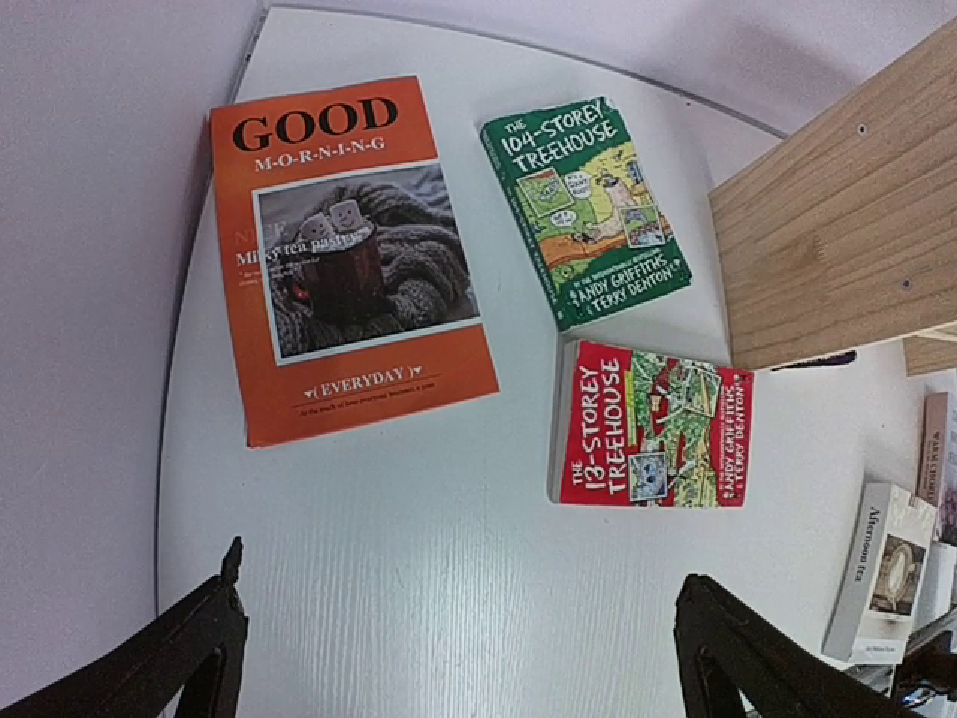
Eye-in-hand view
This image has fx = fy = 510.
Operator: Which way should the camera pan to push the red paperback @ (x=654, y=424) further from the centre of the view, left or right?
Robot: left
Operator: Were the photo printed and hung upside down on a wall, which of the red paperback @ (x=654, y=424) or the green paperback @ (x=586, y=207) would be seen nearer the ceiling?
Robot: the red paperback
